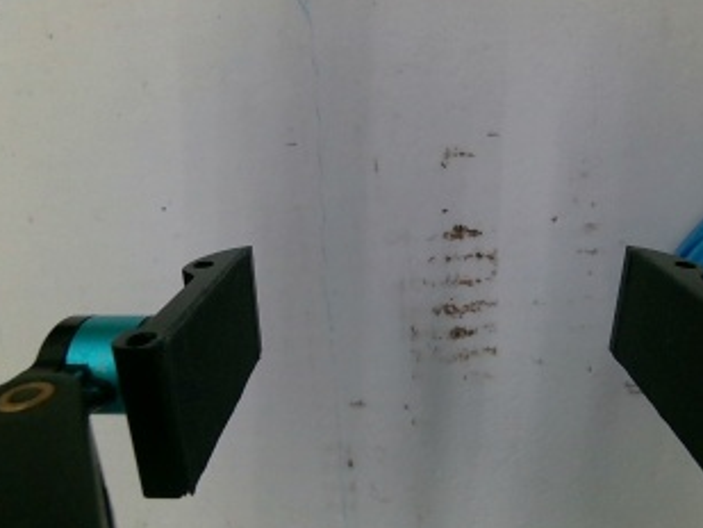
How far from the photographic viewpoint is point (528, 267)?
0.689ft

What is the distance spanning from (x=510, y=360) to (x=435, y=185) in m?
0.086

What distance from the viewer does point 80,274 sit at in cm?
25.8

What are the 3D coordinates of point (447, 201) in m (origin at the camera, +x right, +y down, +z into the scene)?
(0.042, -0.027, 0.213)

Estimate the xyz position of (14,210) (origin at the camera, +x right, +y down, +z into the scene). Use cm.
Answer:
(-16.7, -2.7, 26.0)

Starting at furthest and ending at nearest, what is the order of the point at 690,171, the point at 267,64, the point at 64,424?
the point at 267,64 → the point at 690,171 → the point at 64,424

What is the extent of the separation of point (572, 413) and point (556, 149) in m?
0.118

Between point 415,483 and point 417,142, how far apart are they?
0.161 m

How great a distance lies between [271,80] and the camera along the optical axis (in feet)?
0.728

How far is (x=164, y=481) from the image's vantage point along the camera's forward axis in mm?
78

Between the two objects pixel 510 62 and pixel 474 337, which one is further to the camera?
pixel 474 337

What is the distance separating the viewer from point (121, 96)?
23.9 centimetres

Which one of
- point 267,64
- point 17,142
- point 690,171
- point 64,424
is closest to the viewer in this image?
point 64,424

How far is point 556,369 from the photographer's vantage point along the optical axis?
0.214 metres

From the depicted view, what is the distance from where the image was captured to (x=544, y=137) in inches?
7.90

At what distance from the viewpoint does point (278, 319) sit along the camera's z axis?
0.239 m

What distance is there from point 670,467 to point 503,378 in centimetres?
8.5

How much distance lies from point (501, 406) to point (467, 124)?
12.8 cm

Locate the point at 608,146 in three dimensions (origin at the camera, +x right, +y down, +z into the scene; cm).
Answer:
(10.7, -4.9, 19.6)

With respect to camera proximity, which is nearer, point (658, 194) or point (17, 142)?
point (658, 194)

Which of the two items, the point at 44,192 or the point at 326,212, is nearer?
the point at 326,212

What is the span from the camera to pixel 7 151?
0.256 m

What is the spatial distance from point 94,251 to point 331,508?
0.570 ft
